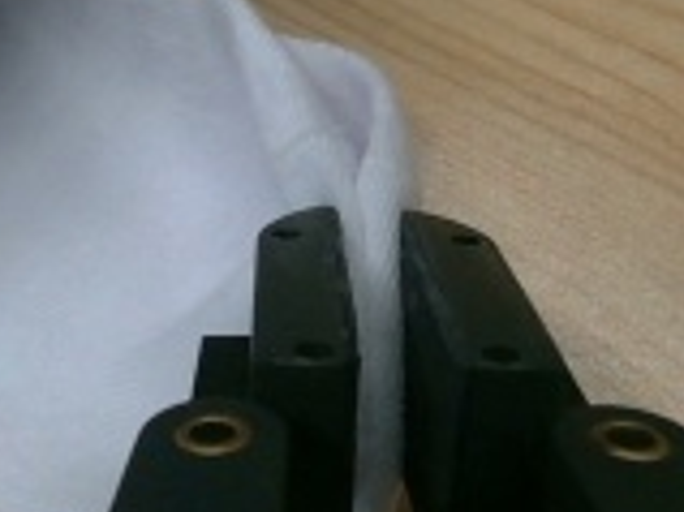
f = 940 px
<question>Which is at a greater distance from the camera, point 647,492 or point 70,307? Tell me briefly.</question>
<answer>Point 70,307 is further.</answer>
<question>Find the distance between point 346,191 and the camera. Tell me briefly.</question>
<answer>Approximately 11.1 centimeters.</answer>
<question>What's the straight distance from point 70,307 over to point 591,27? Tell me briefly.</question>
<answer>Close to 9.0 centimeters.</answer>
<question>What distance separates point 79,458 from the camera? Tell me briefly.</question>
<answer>Maybe 10.0 centimeters.</answer>
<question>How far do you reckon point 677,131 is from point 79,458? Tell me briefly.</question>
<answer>9.3 centimeters</answer>
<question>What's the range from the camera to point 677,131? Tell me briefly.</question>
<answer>13.6 centimeters from the camera.</answer>
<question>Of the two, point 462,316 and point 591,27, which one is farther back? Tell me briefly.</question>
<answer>Looks like point 591,27.</answer>
